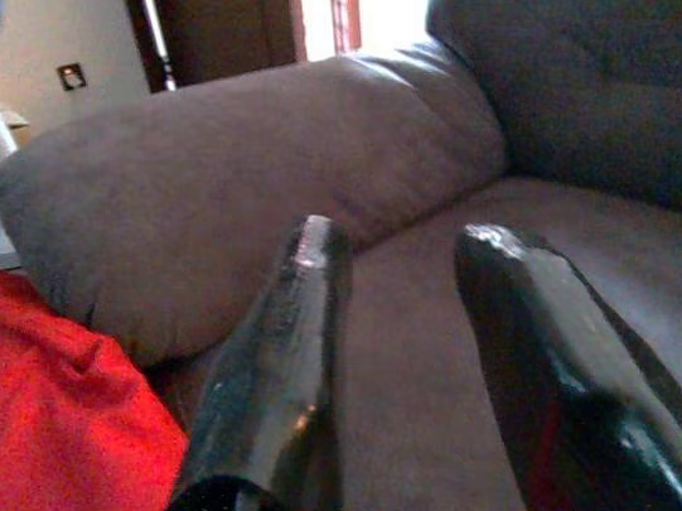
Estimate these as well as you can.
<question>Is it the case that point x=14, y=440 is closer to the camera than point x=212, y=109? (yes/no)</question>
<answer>yes</answer>
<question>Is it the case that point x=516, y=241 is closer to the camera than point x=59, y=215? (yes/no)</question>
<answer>yes</answer>
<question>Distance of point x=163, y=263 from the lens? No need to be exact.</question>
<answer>about 385 mm</answer>
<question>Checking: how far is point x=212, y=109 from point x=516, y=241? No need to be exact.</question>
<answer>about 443 mm</answer>
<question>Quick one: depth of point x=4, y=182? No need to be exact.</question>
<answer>about 434 mm</answer>
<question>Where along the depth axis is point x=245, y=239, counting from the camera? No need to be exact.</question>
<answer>about 416 mm</answer>
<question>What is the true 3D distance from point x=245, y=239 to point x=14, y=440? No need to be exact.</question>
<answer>about 199 mm</answer>
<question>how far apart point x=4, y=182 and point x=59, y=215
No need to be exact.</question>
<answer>about 91 mm</answer>
